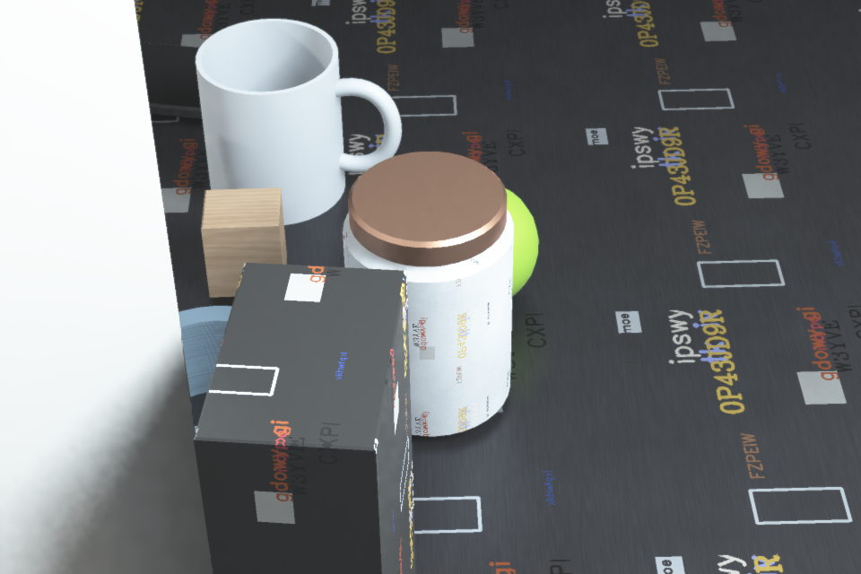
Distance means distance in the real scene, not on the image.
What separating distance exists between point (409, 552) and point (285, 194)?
11.85 inches

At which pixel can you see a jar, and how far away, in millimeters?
(447, 278), 793 millimeters

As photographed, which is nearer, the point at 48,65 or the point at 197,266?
the point at 48,65

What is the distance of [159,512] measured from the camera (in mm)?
722

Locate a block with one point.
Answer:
(240, 234)

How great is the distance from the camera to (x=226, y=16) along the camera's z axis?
1.185 metres

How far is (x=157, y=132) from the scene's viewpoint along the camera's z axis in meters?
1.077

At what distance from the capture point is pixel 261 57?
1.018 meters

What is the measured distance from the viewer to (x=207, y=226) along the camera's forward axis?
0.919 metres

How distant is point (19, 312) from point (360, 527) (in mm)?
147

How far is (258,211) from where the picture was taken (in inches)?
36.57

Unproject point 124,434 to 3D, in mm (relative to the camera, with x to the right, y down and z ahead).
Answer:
(-123, 59, 684)

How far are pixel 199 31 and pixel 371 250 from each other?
42.4cm

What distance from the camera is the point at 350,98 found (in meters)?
1.104

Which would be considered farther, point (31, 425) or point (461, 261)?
point (461, 261)

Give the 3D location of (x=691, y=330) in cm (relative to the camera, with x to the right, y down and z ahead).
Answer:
(14.1, 2.4, 92.4)

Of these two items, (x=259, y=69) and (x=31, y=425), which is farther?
(x=259, y=69)

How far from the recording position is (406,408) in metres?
0.704

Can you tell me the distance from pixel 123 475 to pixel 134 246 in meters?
0.111
